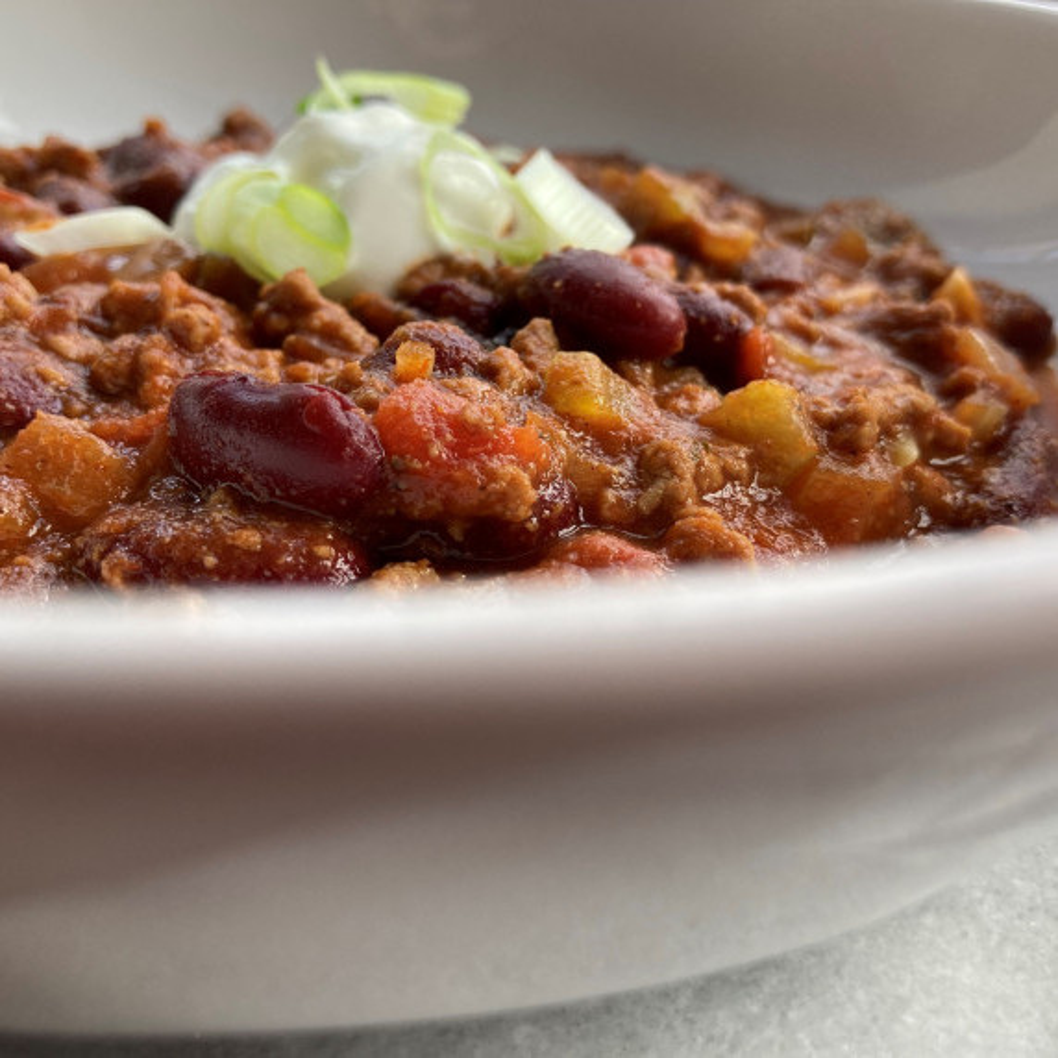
Along its longest axis, the pale green scallion slice at (393, 89) measures 2 centimeters.
Comparing the sour cream dollop at (370, 189) and the dark red bean at (276, 442), the smaller distance from the camera belongs to the dark red bean.
The direct distance between the yellow diced vegetable at (768, 428) and the pale green scallion slice at (393, 89) works out to 8 centimeters.
From the lens, the yellow diced vegetable at (768, 428) is about 17 centimeters away.
Relative to the camera, the pale green scallion slice at (393, 89) sits at a depth of 24 centimeters.
